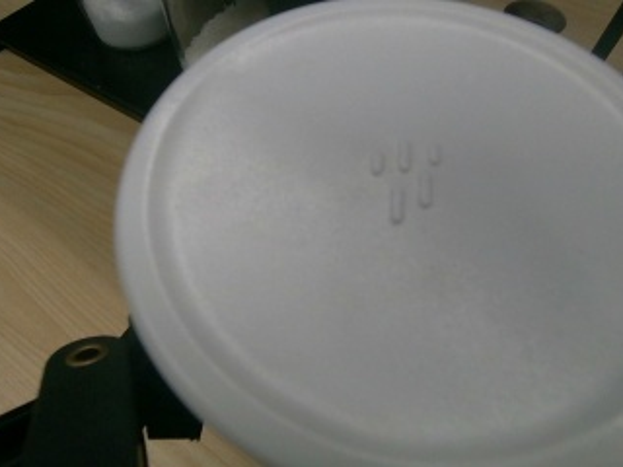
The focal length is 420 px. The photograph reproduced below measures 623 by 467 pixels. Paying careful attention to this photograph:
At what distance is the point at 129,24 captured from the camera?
0.942 ft

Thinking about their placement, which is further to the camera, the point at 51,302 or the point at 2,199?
the point at 2,199

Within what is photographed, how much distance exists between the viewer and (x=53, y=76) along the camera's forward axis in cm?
31.2

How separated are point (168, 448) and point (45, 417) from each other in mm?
149

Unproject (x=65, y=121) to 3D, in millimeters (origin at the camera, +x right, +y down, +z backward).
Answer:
(-167, -76, -289)

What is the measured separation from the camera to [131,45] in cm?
29.9

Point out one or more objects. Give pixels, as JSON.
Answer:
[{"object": "round white lid", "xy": [417, 234]}]

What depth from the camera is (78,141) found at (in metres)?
0.28

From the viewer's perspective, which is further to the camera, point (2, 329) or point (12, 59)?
point (12, 59)

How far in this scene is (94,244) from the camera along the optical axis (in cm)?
24.0

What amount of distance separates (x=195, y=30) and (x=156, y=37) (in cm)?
9.6

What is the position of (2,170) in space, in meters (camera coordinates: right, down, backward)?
(-0.194, -0.040, -0.268)

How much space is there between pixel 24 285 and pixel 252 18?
18.8 cm

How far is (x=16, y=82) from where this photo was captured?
1.015 feet

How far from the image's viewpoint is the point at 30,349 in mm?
211

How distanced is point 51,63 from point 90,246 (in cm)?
14.5

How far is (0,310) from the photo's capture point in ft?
0.73
